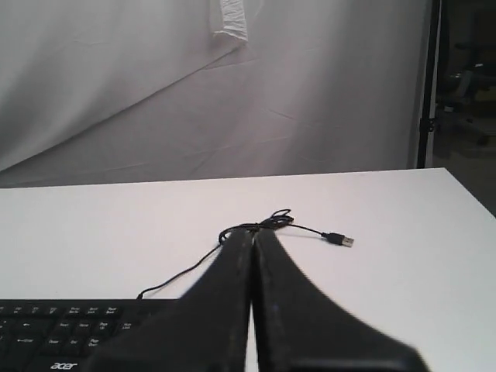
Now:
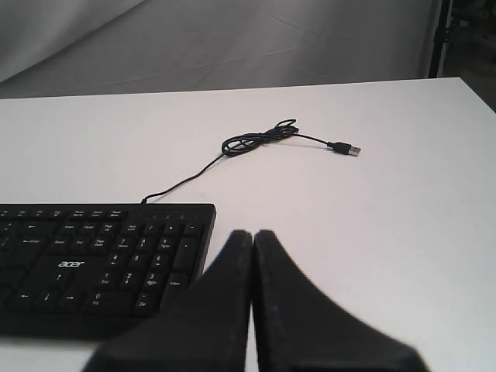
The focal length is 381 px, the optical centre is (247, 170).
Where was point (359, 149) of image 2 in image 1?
[353, 240]
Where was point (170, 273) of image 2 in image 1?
out of view
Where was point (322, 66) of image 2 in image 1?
[316, 152]
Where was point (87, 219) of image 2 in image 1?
[82, 316]
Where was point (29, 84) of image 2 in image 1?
[34, 169]
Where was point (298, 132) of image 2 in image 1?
[293, 222]
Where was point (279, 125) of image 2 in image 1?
[275, 214]
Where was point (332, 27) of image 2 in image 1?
[323, 118]
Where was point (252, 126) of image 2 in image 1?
[248, 215]
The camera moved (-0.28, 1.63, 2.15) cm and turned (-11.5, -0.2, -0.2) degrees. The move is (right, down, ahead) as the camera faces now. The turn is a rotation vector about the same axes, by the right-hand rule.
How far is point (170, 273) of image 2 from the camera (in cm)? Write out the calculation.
Match in image 1: out of view, so can't triangulate
Depth ≈ 31.4 cm
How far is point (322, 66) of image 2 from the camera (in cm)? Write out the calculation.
Match in image 1: (316, 152)
Lens distortion: small
With the camera's turn undone = (316, 152) rotated by (11.5, 0.2, 0.2) degrees = (320, 74)
Disparity in y = 74 - 66 = 8 px, too small to triangulate
Depth ≈ 113.1 cm
